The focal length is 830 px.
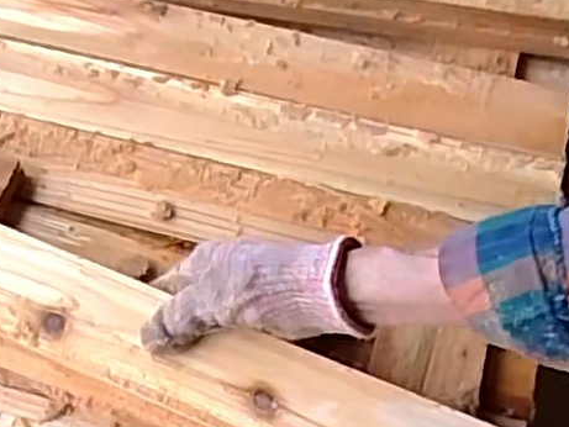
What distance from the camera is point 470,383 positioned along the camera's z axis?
54.3 cm

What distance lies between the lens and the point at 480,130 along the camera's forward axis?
2.271 feet

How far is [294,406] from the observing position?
48.6cm

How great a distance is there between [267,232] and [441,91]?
199 millimetres

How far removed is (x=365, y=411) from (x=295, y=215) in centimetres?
19.5

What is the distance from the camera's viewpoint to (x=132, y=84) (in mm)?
703

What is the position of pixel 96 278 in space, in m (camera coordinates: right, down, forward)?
(-0.122, 0.042, 0.531)

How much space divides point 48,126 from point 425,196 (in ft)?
1.005

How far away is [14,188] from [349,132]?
0.270 metres

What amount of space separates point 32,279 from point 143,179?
0.495 feet

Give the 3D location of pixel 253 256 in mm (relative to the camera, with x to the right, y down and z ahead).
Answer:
(-19, 26, 491)

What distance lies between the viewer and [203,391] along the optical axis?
19.20 inches

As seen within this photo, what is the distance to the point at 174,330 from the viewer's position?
49.3cm

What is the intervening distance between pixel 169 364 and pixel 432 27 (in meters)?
0.412

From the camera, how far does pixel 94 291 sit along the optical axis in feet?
1.721

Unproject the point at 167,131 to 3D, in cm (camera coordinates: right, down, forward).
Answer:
(-9.5, -6.5, 67.2)

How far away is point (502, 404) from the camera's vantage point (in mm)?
555

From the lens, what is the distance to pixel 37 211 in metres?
0.633
